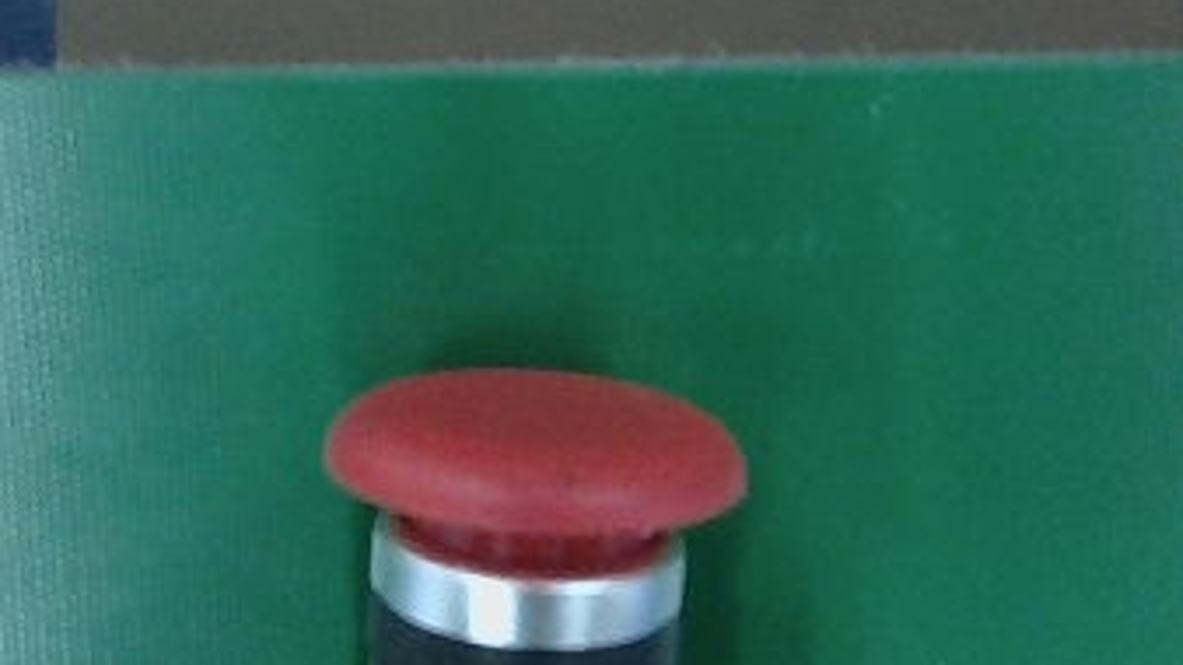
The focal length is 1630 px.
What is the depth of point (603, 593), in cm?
14.9
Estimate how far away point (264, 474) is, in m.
0.171
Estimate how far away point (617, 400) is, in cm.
16.3
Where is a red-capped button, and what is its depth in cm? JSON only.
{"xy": [512, 470], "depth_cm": 14.9}
